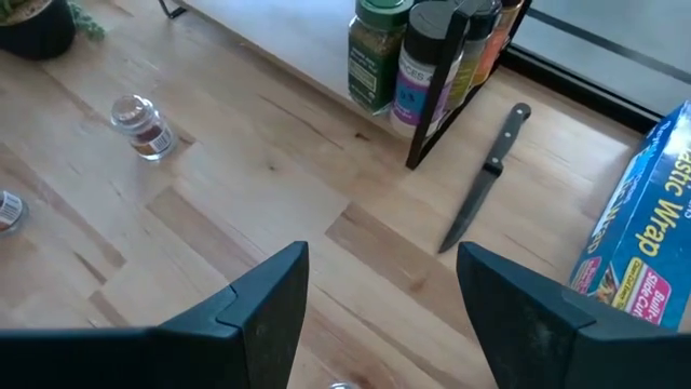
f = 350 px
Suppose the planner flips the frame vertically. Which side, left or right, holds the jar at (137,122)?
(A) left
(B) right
A

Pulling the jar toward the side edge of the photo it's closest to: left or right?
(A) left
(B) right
A

